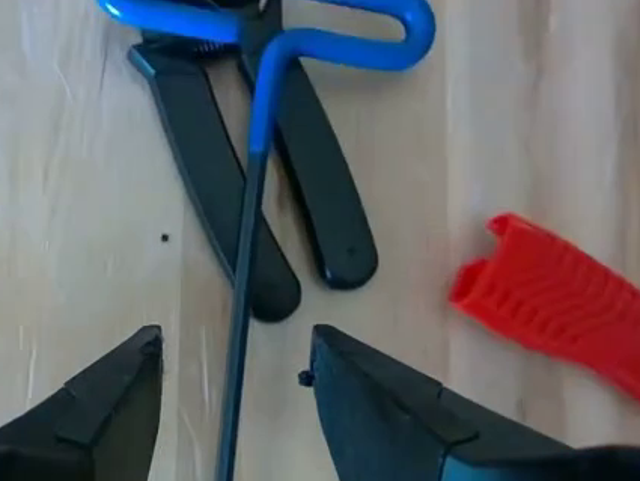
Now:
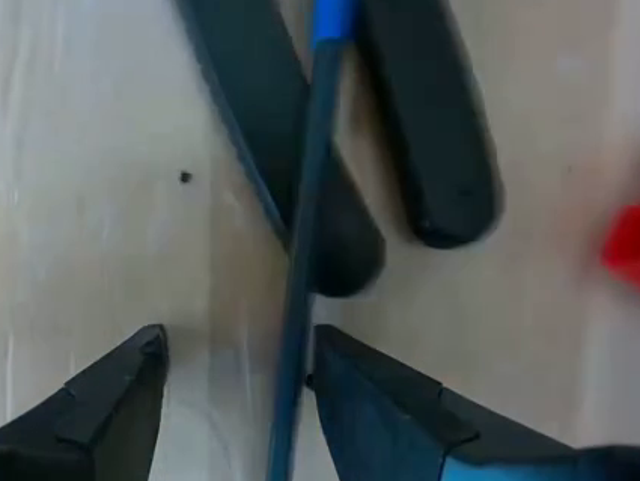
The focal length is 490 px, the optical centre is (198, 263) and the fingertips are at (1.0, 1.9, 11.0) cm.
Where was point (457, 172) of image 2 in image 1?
[344, 235]
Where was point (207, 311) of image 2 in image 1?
[178, 334]
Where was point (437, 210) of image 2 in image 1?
[333, 262]
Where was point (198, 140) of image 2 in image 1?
[173, 213]
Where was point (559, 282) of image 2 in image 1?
[421, 318]
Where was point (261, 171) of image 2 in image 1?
[214, 231]
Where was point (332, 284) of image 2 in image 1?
[265, 312]
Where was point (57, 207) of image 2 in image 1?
[76, 255]
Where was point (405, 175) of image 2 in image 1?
[312, 238]
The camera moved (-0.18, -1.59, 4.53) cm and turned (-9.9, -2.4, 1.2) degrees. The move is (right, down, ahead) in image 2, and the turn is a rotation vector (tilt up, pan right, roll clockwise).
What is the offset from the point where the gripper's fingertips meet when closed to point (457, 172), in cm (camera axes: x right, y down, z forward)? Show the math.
Same point in image 1: (344, 235)
Lens distortion: small
With the camera's turn undone = (344, 235) rotated by (9.9, 2.4, -1.2) degrees = (369, 144)
Shift in x = 369 - 457 = -88 px
Pixels from centre = 369 - 198 = 171 px
Depth = (focal length · move right - pixels from centre · move ahead) / shift = (490 · (-0.18) - 171 · 4.53) / (-88) = (-88.2 - 774.63) / (-88) = -862.83 / (-88) = 9.8 cm
Right of the camera = (x - centre x) · depth / focal length = (457 - 198) · 9.8 / 490 = 5.2 cm
Down from the camera = (y - centre y) · depth / focal length = (172 - 263) · 9.8 / 490 = -1.8 cm
Offset = (right, down, depth) - fingertips = (5.2, -1.8, 9.8) - (1.0, 1.9, 11.0) = (4.2, -3.7, -1.2) cm
Between the fingers? no
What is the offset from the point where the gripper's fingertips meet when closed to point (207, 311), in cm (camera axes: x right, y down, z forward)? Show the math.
Same point in image 1: (178, 334)
Lens distortion: small
With the camera's turn undone = (178, 334) rotated by (9.9, 2.4, -1.2) degrees = (199, 249)
Shift in y = 249 - 311 = -62 px
Pixels from centre = 249 - 263 = -14 px
Depth = (focal length · move down - pixels from centre · move ahead) / shift = (490 · (-1.59) - (-14) · 4.53) / (-62) = (-779.1 - (-63.42)) / (-62) = -715.68 / (-62) = 11.5 cm
Right of the camera = (x - centre x) · depth / focal length = (207 - 198) · 11.5 / 490 = 0.2 cm
Down from the camera = (y - centre y) · depth / focal length = (311 - 263) · 11.5 / 490 = 1.1 cm
Offset = (right, down, depth) - fingertips = (0.2, 1.1, 11.5) - (1.0, 1.9, 11.0) = (-0.8, -0.8, 0.5) cm
Between the fingers? maybe
